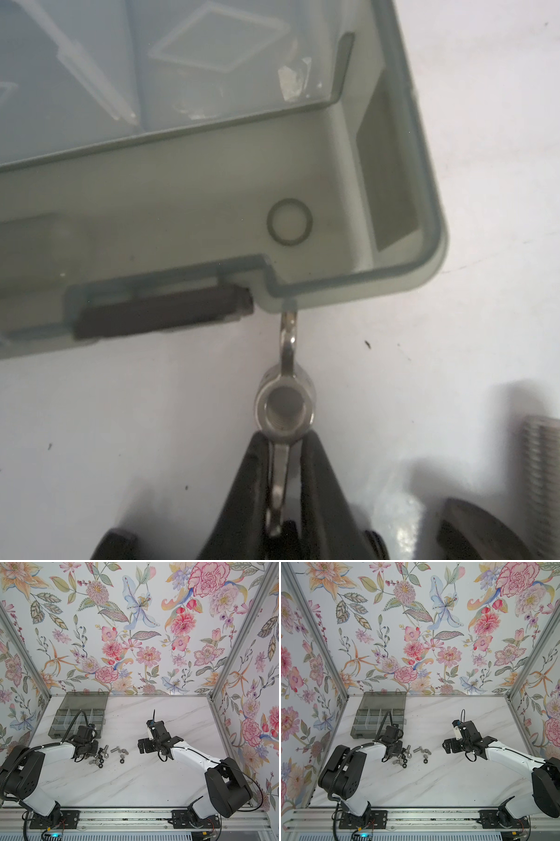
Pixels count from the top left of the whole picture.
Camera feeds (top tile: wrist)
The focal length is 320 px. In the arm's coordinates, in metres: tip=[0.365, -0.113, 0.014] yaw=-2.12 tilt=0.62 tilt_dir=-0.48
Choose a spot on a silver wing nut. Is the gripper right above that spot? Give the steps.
Silver wing nut: at (284, 405)
Where the gripper would land: (283, 453)
Error right in the image ≈ 0.001 m
Error up in the image ≈ 0.014 m
Image right, in the arm's axes = (cos(yaw), sin(yaw)) = (cos(-2.12), sin(-2.12)) = (-0.522, -0.853)
Image up, in the arm's axes = (-sin(yaw), cos(yaw)) = (0.853, -0.522)
Move = error right × image right + error up × image up = 0.001 × (-0.522, -0.853) + 0.014 × (0.853, -0.522) = (0.011, -0.008) m
Goal = tip + move = (0.365, -0.113) + (0.011, -0.008) = (0.376, -0.121) m
Length of the move = √(0.011² + (-0.008)²) = 0.014 m
Lined up (within 0.02 m)? 0.014 < 0.02, so yes
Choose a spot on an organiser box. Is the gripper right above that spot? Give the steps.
Organiser box: at (431, 232)
Where the gripper would land: (283, 453)
Error right in the image ≈ 0.031 m
Error up in the image ≈ 0.052 m
Image right, in the arm's axes = (cos(yaw), sin(yaw)) = (cos(-2.12), sin(-2.12)) = (-0.522, -0.853)
Image up, in the arm's axes = (-sin(yaw), cos(yaw)) = (0.853, -0.522)
Move = error right × image right + error up × image up = 0.031 × (-0.522, -0.853) + 0.052 × (0.853, -0.522) = (0.028, -0.054) m
Goal = tip + move = (0.365, -0.113) + (0.028, -0.054) = (0.393, -0.167) m
Length of the move = √(0.028² + (-0.054)²) = 0.061 m
Lined up (within 0.02 m)? 0.061 ≥ 0.02, so no
